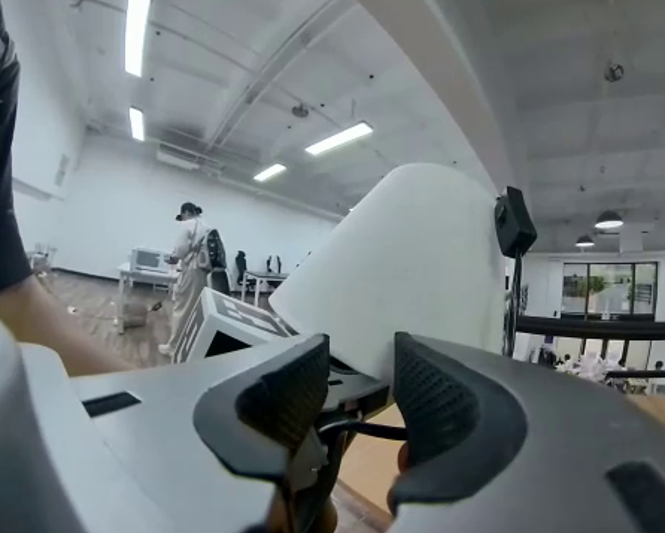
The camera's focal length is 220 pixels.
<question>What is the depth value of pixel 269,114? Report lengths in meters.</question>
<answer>3.692 meters</answer>
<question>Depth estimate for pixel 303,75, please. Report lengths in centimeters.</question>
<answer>258.8 centimeters</answer>
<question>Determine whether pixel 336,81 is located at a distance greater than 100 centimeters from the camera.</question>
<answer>yes</answer>
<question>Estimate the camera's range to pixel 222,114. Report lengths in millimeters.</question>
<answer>3356 millimeters</answer>
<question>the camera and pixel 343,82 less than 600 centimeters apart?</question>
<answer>yes</answer>
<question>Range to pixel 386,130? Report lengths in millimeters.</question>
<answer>3670 millimeters</answer>
